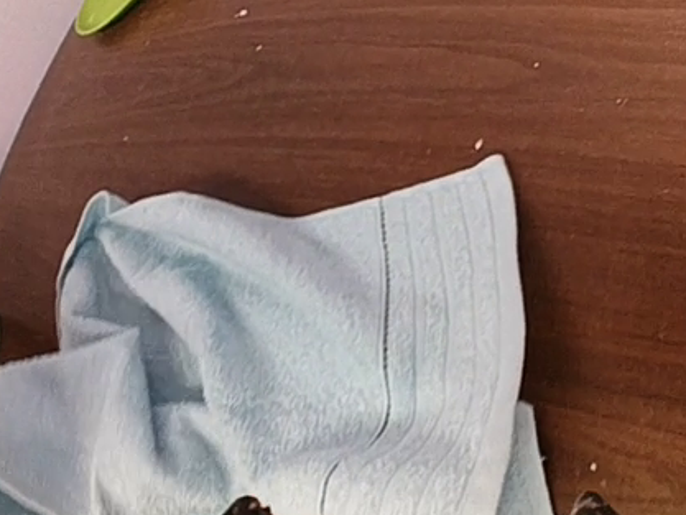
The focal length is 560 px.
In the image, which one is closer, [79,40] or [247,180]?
[247,180]

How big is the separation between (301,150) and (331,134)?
2.1cm

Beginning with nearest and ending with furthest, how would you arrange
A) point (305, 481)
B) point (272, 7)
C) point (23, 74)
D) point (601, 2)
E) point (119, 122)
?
1. point (305, 481)
2. point (601, 2)
3. point (272, 7)
4. point (119, 122)
5. point (23, 74)

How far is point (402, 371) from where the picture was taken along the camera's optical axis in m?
0.235

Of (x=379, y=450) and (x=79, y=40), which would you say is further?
(x=79, y=40)

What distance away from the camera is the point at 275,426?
0.251 m

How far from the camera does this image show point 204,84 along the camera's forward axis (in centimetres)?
40.5

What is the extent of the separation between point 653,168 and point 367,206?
14.2 cm

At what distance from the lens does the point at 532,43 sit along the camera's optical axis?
0.268m

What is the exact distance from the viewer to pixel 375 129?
303 millimetres

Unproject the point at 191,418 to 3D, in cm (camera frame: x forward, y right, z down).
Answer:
(27.6, -7.9, 8.3)

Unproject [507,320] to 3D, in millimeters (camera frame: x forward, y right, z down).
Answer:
(216, 65, 25)

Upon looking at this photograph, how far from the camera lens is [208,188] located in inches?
14.12

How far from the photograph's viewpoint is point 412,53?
0.309 meters

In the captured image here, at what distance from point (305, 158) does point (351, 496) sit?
19.6 cm

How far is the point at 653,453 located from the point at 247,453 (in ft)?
0.566

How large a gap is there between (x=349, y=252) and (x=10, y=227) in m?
0.429

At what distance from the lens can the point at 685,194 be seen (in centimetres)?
20.5

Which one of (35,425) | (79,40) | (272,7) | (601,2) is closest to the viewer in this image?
(601,2)

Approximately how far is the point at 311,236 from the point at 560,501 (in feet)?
0.581

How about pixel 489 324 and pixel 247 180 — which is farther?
pixel 247 180

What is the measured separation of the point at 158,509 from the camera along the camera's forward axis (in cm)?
26.6

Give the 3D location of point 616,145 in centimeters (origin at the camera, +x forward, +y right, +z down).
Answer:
(22.9, 12.3, -5.0)
